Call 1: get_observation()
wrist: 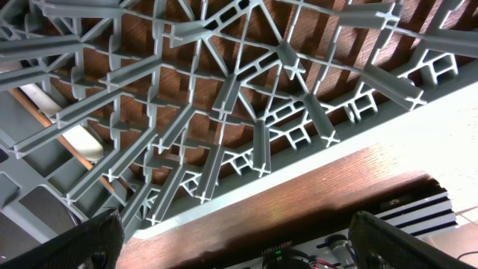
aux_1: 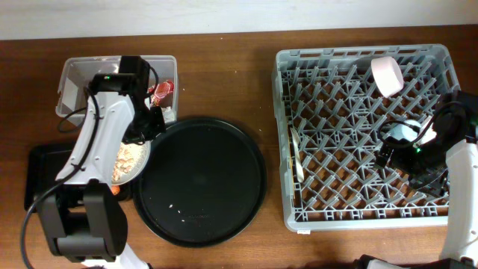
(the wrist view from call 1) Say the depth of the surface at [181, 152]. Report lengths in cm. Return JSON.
{"result_cm": 25.6}
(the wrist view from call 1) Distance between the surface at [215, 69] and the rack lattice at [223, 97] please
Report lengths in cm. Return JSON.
{"result_cm": 7.2}
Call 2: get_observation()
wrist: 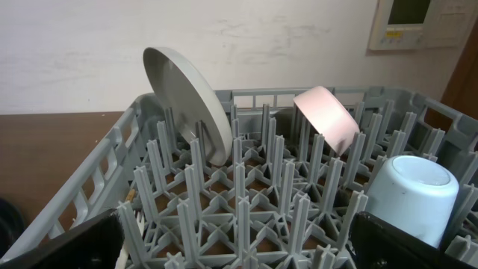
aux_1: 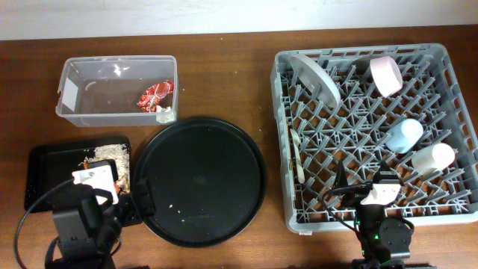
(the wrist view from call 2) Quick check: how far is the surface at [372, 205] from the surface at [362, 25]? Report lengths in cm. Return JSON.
{"result_cm": 47.4}
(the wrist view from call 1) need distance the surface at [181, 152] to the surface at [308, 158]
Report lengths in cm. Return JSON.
{"result_cm": 13.0}
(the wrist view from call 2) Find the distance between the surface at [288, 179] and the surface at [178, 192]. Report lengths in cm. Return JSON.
{"result_cm": 15.9}
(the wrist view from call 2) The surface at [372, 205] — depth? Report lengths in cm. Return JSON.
{"result_cm": 23.5}
